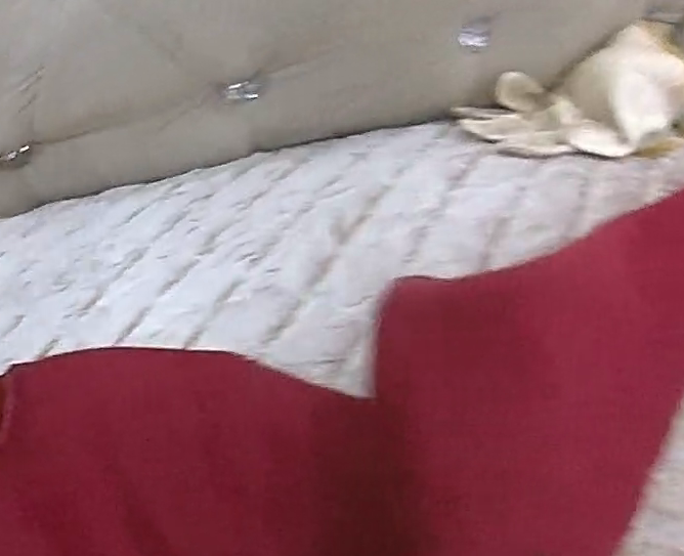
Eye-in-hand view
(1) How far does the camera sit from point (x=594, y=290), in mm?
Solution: 212 millimetres
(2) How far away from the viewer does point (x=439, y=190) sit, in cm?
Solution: 33.3 centimetres
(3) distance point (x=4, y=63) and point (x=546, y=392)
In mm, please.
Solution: 338 millimetres
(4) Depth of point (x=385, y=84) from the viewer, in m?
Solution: 0.391 metres
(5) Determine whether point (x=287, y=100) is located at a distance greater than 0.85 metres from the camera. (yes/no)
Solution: no
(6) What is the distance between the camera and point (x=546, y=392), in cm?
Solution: 16.9 centimetres
